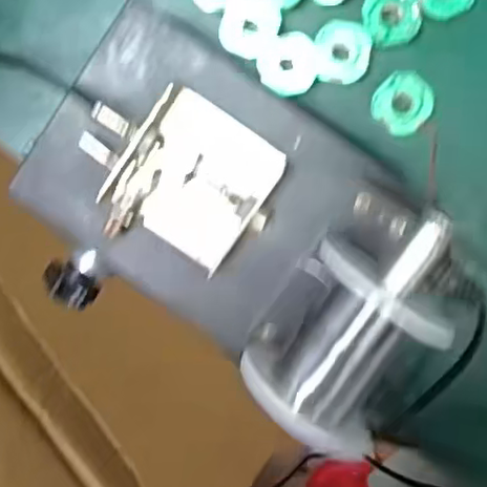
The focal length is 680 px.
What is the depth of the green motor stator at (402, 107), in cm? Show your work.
Opposite edges: (425, 80), (382, 126)
True size ≈ 3.5 cm
Size in the image = √((425 - 382)² + (126 - 80)²) = 63 px
Depth = focal length × true size / size in the image = 680 × 3.5 / 63 = 37.8 cm
